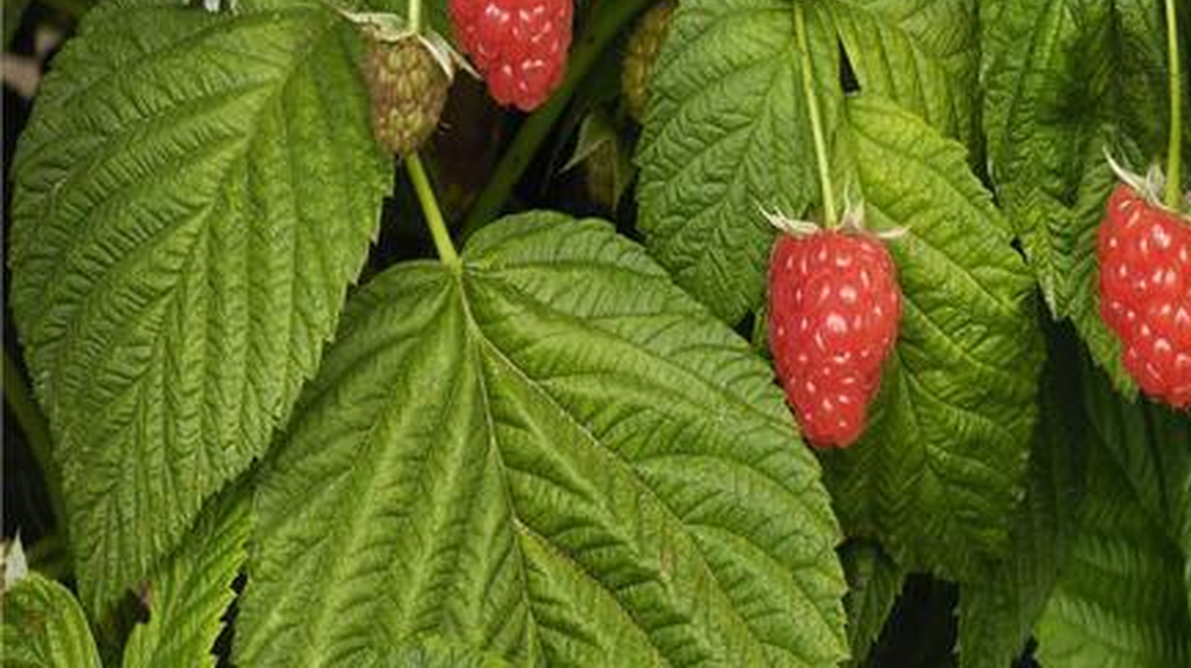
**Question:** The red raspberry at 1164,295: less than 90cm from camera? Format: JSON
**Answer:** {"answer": true}

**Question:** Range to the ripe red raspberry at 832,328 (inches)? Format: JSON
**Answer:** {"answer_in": 17.9}

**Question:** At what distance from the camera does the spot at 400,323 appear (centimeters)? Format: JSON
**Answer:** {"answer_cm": 48.4}

